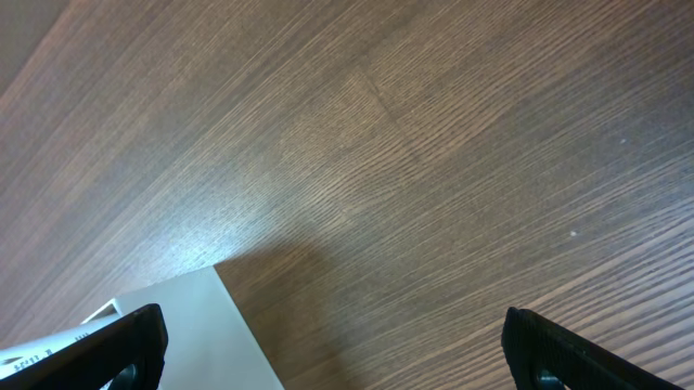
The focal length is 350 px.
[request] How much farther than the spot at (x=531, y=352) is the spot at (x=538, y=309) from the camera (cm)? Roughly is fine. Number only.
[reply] 17
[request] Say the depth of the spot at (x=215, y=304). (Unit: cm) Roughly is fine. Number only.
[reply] 31
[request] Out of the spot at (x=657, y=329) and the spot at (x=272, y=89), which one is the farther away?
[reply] spot at (x=272, y=89)
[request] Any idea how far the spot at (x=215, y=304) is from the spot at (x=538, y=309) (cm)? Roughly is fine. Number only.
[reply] 26
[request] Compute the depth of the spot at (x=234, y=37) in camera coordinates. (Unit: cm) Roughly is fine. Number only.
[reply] 32
